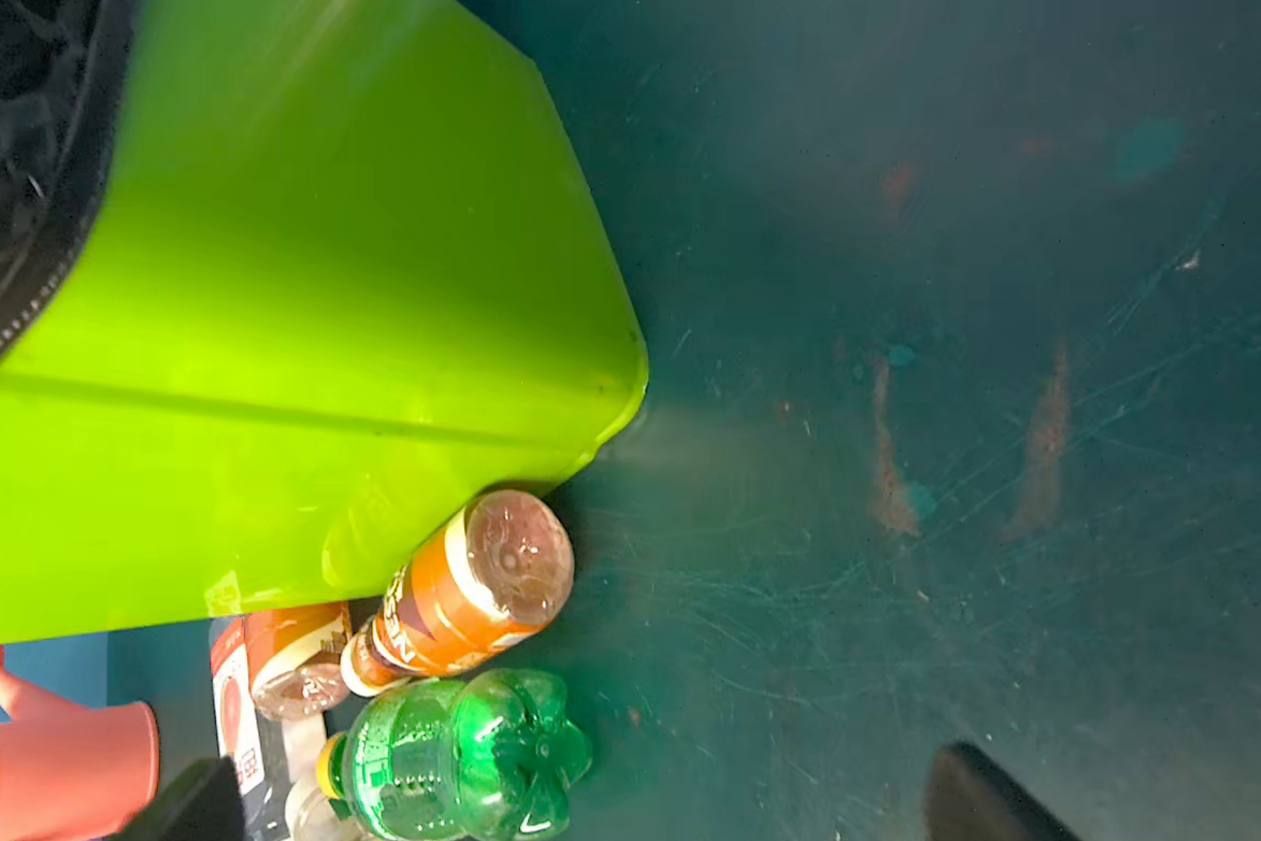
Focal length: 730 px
Starting a slow downward pan at the top of the picture, which would a viewer see before the other: the green bottle @ (458, 758) or the orange-labelled bottle @ (479, 587)? -> The orange-labelled bottle
Suppose the picture is drawn on a screen starting at its bottom row. Which shows up first, the green bottle @ (458, 758) or the orange-labelled bottle @ (479, 587)? -> The green bottle
